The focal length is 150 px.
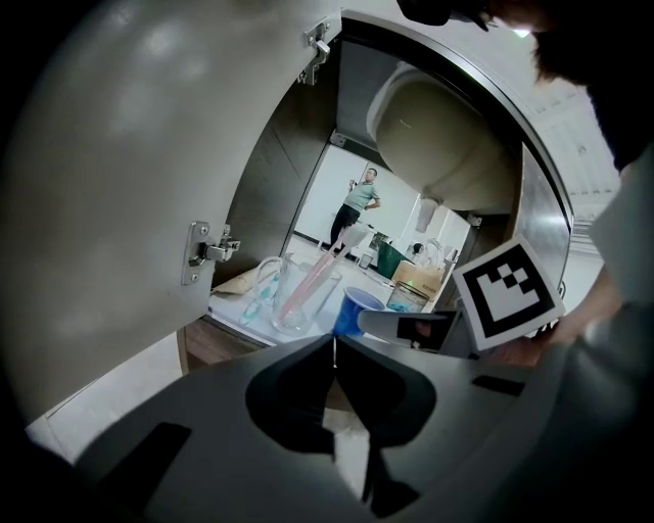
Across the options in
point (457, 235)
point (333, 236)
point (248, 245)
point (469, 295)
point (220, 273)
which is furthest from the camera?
point (457, 235)

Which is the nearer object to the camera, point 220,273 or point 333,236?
point 220,273

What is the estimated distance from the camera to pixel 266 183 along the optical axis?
0.241 meters

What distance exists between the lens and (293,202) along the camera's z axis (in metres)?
0.448

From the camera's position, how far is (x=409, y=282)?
255.9cm

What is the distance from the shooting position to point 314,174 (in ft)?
1.707

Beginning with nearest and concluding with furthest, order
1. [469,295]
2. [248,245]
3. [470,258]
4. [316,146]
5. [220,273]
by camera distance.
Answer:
[469,295] → [220,273] → [248,245] → [316,146] → [470,258]

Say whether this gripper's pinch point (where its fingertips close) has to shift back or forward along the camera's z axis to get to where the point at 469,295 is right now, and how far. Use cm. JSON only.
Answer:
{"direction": "back", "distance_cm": 2.2}

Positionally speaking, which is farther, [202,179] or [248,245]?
[248,245]

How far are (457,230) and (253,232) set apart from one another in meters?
5.149

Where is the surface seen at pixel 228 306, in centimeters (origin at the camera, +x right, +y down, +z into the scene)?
(-14.3, 6.5, 18.9)

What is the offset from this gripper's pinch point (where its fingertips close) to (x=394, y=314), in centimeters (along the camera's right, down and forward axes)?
(5.6, 0.0, 3.3)

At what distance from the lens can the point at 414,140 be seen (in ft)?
0.913

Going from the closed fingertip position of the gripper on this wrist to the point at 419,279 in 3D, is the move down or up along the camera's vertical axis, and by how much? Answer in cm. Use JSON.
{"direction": "down", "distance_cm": 27.8}

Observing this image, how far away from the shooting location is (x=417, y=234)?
3766mm

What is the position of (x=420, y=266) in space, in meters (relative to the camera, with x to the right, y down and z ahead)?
(1.738, 0.102, 2.737)

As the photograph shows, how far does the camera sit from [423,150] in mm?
286

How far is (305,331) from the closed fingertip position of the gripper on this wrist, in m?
0.119

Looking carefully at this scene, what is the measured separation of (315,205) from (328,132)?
10.936ft

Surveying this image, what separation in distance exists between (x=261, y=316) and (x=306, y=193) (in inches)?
18.36

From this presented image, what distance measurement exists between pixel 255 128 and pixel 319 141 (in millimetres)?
370

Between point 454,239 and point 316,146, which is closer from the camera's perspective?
point 316,146

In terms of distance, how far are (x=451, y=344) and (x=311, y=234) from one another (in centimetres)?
375.7

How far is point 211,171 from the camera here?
98mm

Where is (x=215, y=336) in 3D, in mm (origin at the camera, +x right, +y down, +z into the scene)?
(-144, 95, 156)

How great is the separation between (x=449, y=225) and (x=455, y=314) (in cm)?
491.2

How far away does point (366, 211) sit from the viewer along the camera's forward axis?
12.355 feet
